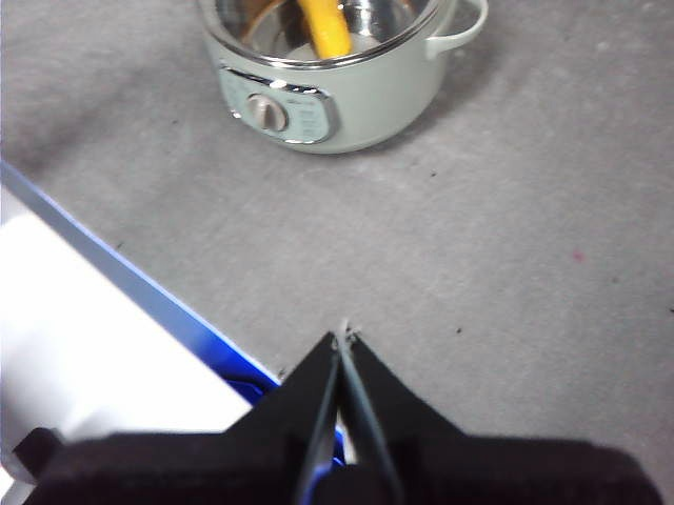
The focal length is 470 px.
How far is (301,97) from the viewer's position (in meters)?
0.410

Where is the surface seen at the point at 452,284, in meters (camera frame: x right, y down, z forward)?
(0.099, 0.031, 0.441)

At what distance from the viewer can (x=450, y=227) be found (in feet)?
1.524

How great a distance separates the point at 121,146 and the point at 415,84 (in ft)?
1.081

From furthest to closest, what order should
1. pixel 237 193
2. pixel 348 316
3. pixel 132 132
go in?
pixel 132 132 → pixel 237 193 → pixel 348 316

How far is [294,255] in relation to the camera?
466 mm

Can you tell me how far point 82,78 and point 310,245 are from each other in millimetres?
366

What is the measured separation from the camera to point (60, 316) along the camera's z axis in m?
0.454

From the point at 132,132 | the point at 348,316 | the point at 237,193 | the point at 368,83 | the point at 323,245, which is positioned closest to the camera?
the point at 368,83

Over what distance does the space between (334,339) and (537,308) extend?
351 mm

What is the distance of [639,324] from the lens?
0.414 metres

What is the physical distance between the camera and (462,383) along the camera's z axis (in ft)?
1.331

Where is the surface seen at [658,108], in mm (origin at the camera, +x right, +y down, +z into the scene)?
(329, -150, 500)

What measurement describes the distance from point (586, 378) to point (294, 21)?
463mm

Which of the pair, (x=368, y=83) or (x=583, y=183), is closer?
(x=368, y=83)

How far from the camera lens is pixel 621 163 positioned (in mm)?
477

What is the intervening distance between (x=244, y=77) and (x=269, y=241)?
6.08 inches

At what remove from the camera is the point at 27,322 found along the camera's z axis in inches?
17.82

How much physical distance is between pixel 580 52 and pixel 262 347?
474 millimetres

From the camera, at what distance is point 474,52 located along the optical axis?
550 mm

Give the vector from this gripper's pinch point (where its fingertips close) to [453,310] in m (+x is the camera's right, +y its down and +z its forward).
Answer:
(0.097, 0.025, 0.309)

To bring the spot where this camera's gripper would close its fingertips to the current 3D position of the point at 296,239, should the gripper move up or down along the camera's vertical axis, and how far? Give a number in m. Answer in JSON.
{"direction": "up", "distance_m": 0.041}

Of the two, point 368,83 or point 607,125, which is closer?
point 368,83

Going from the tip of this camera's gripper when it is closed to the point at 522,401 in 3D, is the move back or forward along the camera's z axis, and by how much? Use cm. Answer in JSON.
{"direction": "forward", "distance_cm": 27.3}

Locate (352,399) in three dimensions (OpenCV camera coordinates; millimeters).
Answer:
(1, 32, 103)

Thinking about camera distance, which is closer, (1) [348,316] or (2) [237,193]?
(1) [348,316]

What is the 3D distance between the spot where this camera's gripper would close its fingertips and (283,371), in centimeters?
31.3
